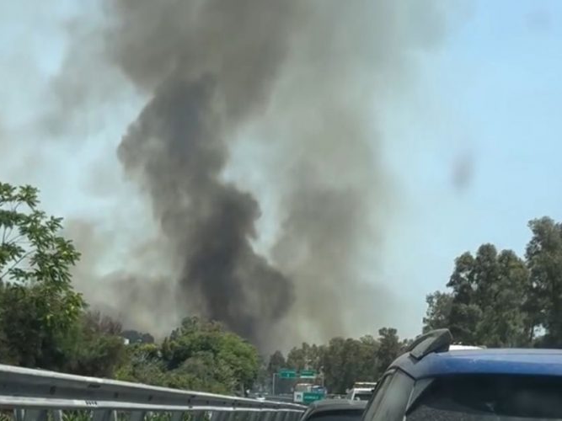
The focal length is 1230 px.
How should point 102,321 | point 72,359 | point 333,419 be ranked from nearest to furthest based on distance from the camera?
point 333,419 → point 72,359 → point 102,321

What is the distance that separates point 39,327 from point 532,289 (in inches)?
1752

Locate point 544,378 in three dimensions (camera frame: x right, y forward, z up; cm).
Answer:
(90, 419, -57)

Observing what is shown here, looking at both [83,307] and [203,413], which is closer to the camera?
[203,413]

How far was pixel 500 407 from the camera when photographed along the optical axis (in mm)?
4141

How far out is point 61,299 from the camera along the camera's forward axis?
38904 millimetres

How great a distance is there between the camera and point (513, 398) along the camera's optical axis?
4.16m

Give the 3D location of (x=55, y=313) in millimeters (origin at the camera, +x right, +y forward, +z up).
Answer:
(-7134, 38873, -3261)

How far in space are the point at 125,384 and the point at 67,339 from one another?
3382 centimetres

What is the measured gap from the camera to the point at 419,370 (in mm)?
4469

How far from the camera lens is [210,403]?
18328 mm

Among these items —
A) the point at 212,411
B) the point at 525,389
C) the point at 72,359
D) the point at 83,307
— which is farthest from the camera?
the point at 72,359

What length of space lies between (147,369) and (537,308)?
24460mm

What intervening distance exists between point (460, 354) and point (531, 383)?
43 centimetres

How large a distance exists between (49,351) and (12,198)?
7437 millimetres

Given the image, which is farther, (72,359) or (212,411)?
(72,359)

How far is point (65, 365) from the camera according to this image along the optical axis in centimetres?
4709

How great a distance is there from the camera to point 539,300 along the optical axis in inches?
2973

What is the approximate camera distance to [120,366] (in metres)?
56.6

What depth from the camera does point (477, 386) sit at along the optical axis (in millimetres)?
4207

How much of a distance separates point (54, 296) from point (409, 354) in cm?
3510

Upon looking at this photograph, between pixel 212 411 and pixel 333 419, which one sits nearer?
pixel 333 419

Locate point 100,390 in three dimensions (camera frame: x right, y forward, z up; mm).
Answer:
(-1685, 11499, -1681)
